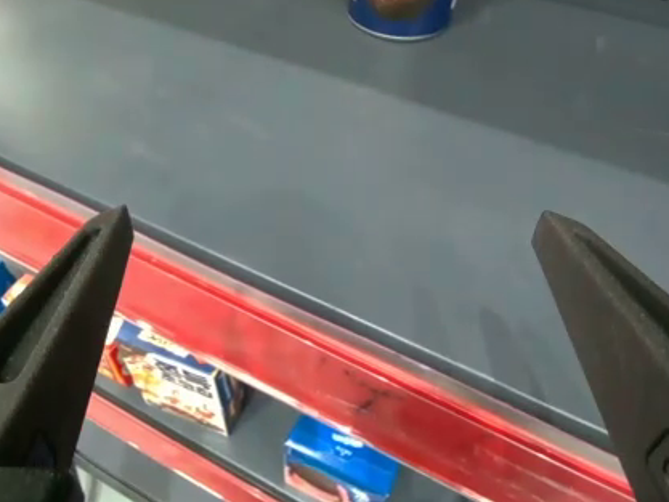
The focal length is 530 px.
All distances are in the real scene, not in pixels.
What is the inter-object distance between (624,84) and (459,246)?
0.172 m

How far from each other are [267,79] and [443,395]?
0.665ft

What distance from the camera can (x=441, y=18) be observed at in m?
0.336

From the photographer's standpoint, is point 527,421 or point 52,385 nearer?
point 52,385

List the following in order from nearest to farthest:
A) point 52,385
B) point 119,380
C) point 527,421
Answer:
1. point 52,385
2. point 527,421
3. point 119,380

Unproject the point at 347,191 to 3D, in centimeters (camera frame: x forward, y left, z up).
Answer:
(26.4, -0.6, 3.0)

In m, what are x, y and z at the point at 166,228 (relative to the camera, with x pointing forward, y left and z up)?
(0.242, 0.079, 0.011)

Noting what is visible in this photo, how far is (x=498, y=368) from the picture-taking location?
21.8cm

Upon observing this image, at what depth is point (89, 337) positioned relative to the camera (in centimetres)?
9.6

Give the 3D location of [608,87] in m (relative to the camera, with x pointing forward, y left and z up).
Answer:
(0.326, -0.165, 0.099)

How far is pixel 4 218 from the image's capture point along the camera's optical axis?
264 millimetres

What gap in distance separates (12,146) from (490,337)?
0.828ft

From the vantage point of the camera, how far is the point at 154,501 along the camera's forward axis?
802 mm

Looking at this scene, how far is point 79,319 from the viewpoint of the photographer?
0.299ft

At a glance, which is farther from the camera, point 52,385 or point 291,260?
point 291,260

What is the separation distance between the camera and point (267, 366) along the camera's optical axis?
238 millimetres

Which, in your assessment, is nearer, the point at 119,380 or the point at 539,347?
the point at 539,347

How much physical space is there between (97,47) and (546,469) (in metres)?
0.326

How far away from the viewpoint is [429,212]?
10.28 inches

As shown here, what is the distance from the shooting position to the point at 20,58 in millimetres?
303

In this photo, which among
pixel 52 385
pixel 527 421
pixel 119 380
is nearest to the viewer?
pixel 52 385

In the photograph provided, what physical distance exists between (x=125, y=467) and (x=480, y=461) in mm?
755
